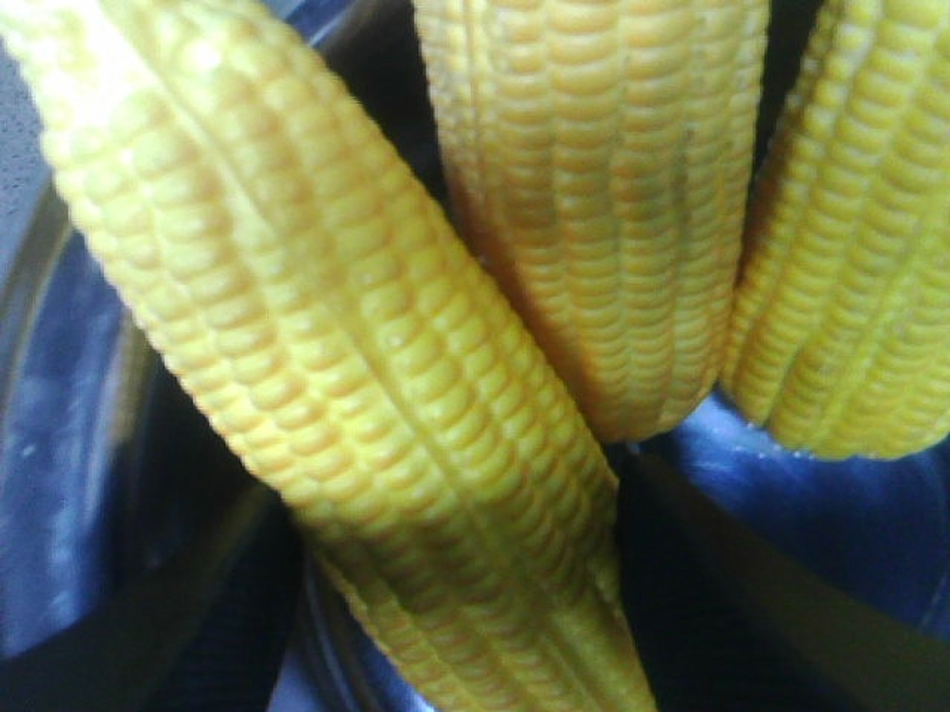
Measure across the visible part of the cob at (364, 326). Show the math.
Physical size ≈ 4.0 cm
Edge pixels: (218, 431), (467, 254)
Apparent size = √((467 − 218)² + (431 − 254)²) = 305 px
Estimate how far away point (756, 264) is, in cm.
12.9
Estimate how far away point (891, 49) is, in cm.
9.3
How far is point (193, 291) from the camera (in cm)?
8.4
